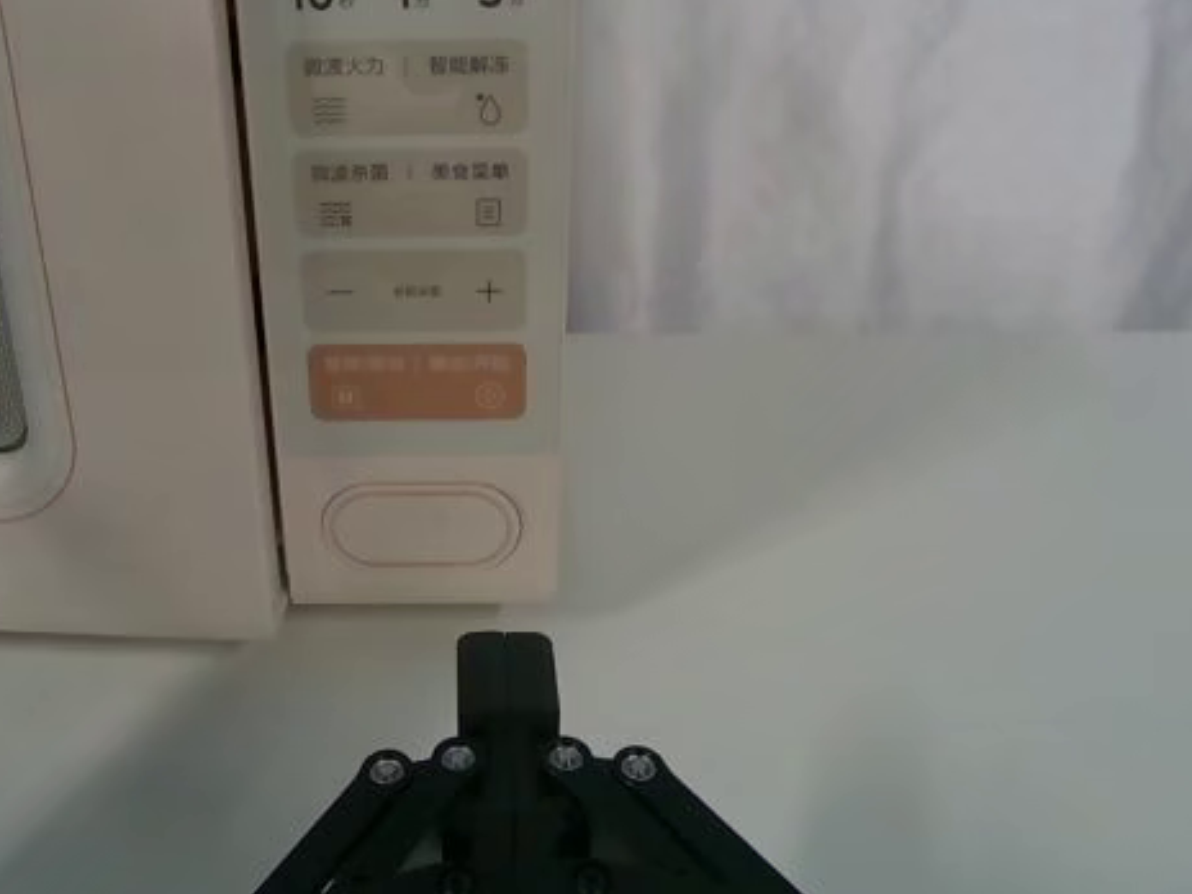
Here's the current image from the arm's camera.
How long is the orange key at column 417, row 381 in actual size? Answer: around 5.8 centimetres
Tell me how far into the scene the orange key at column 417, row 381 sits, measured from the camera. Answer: around 27.2 centimetres
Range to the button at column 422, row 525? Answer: around 29.0 centimetres
